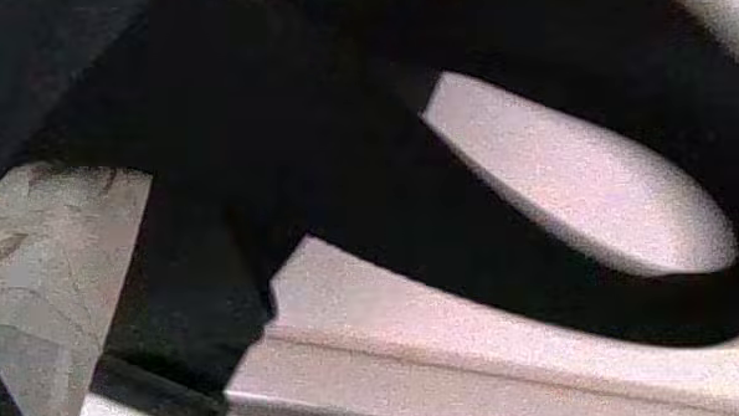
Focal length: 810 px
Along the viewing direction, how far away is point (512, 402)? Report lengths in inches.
11.4 in
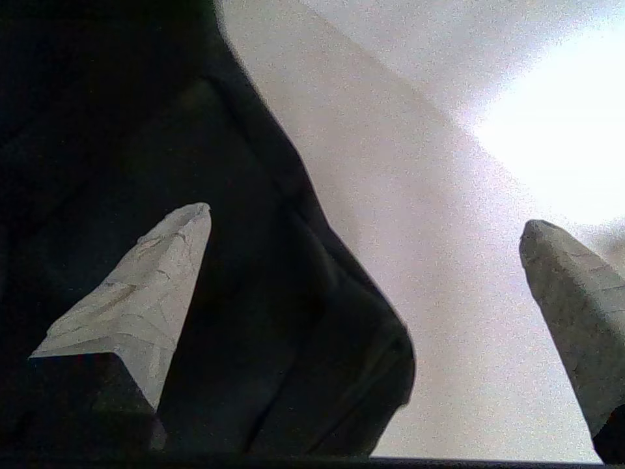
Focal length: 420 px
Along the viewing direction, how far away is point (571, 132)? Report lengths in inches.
17.8 in
